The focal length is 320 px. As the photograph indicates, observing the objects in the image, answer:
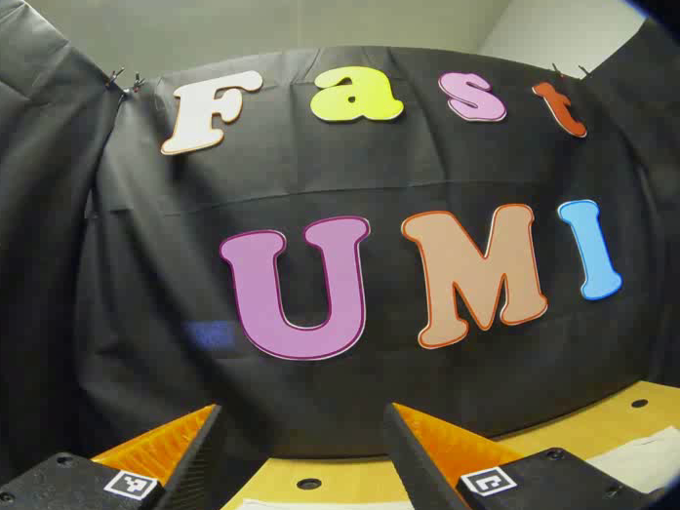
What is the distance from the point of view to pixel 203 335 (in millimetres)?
614

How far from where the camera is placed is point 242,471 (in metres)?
0.571

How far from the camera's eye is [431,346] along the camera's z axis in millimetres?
612

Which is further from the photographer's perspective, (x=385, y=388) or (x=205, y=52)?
(x=205, y=52)

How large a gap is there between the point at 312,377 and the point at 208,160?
618 millimetres

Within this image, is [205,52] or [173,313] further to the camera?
[205,52]

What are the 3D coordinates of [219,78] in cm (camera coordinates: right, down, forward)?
(-32.9, -59.3, 72.3)

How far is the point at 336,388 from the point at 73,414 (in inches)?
27.44

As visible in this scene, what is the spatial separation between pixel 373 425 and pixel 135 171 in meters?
0.918

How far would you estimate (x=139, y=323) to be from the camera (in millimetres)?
602

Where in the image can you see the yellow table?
(665, 408)

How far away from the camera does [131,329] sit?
59.6 cm

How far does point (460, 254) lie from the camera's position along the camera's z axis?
0.636 metres

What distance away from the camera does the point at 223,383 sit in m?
0.608

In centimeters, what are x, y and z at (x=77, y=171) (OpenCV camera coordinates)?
(-67.7, -27.0, 57.9)

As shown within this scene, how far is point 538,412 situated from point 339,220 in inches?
28.75

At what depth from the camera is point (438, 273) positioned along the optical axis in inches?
24.75
